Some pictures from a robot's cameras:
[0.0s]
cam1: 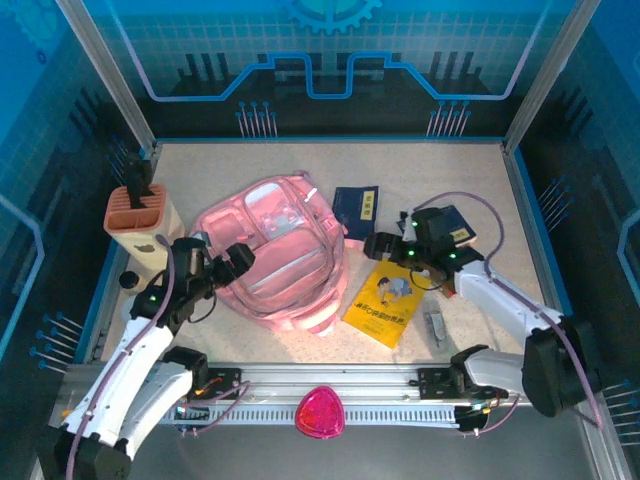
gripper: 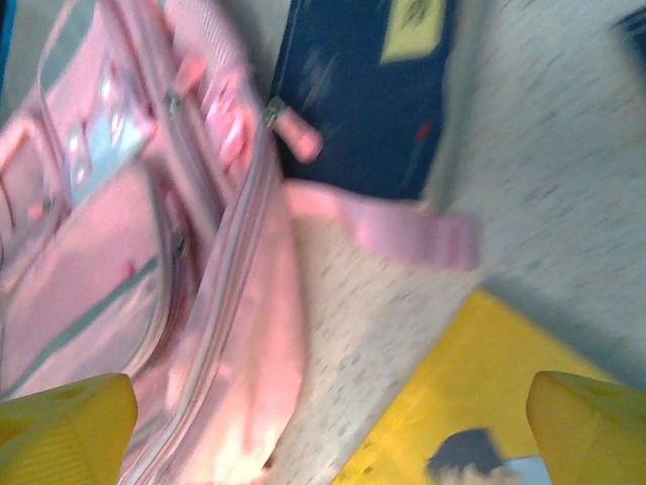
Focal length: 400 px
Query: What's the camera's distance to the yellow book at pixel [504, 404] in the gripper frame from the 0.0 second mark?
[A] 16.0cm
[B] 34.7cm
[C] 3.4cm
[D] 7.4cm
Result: [A]
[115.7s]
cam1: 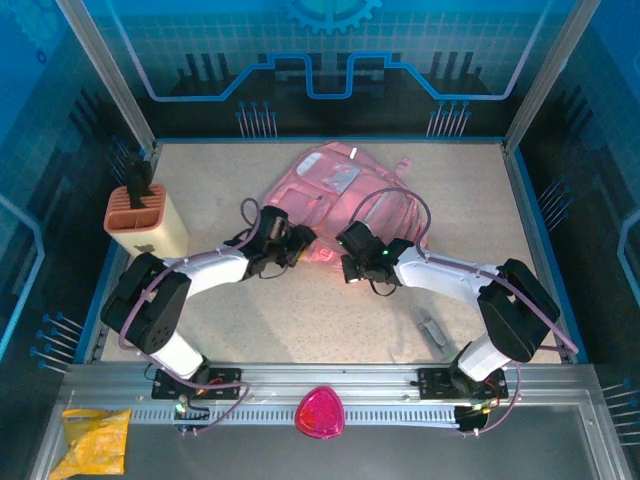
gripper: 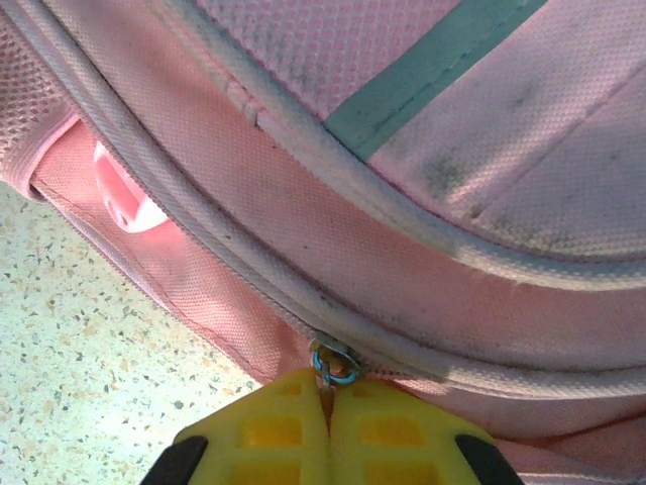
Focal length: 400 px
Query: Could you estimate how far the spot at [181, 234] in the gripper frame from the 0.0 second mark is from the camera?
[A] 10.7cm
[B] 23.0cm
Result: [B]
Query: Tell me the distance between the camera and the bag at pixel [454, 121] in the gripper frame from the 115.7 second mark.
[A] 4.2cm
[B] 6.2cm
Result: [B]
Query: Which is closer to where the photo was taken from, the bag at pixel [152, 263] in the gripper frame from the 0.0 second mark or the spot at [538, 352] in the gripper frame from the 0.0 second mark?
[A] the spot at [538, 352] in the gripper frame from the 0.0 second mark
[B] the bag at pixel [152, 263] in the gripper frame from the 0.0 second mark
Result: [A]
